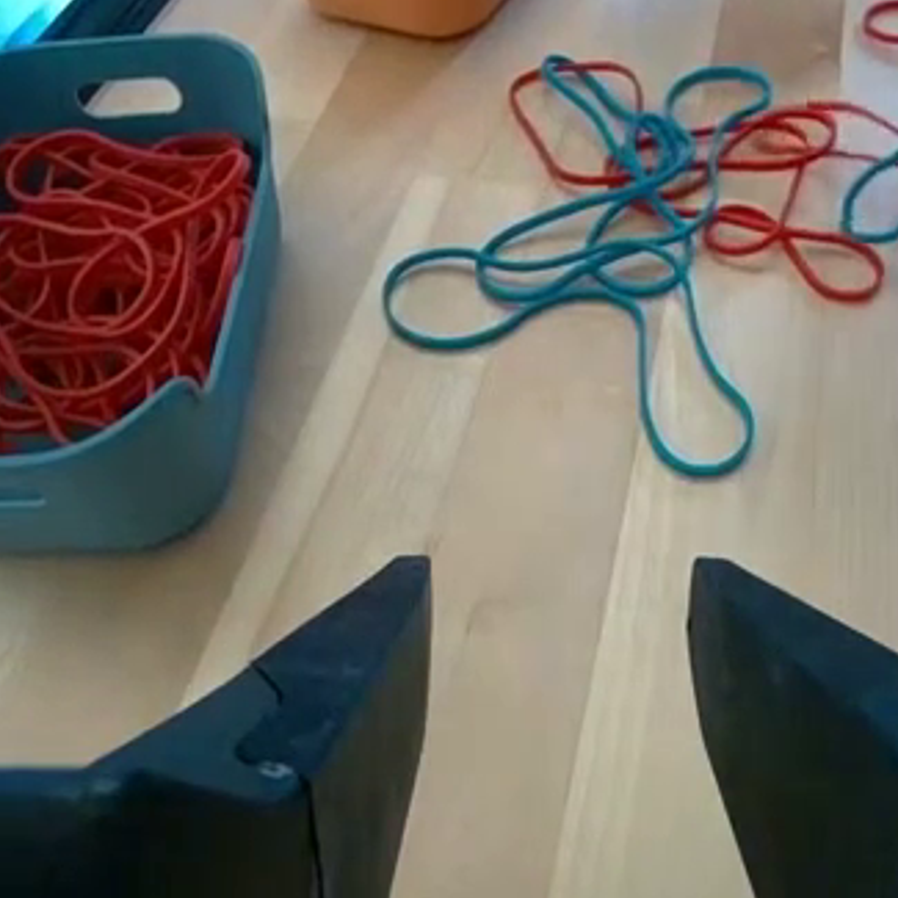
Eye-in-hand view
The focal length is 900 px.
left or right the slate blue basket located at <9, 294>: left
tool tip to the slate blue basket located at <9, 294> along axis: 159 mm
